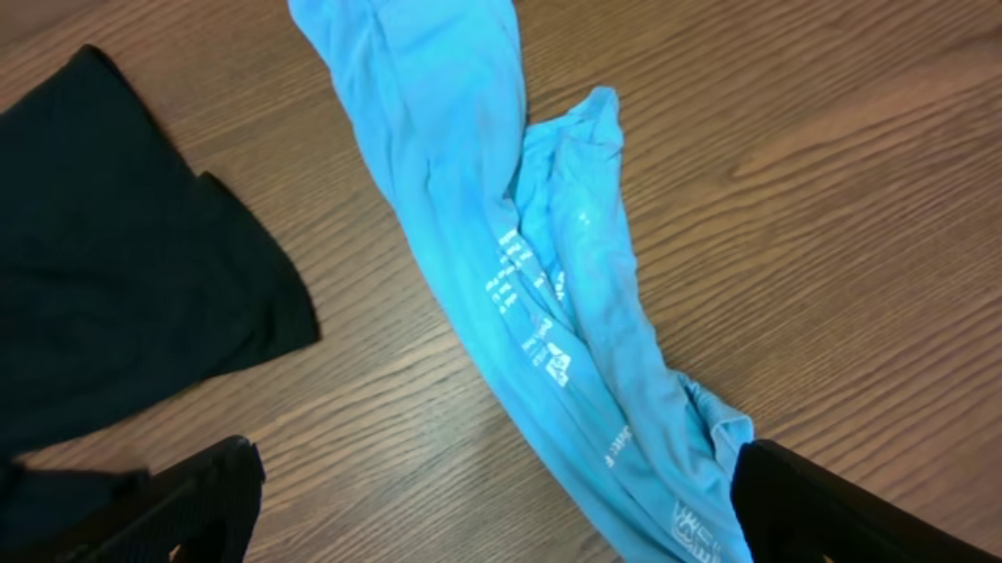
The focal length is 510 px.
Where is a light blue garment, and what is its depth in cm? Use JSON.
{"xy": [517, 266], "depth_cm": 34.5}
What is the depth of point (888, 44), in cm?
37.8
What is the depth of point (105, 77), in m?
0.393
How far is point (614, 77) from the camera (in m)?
0.382
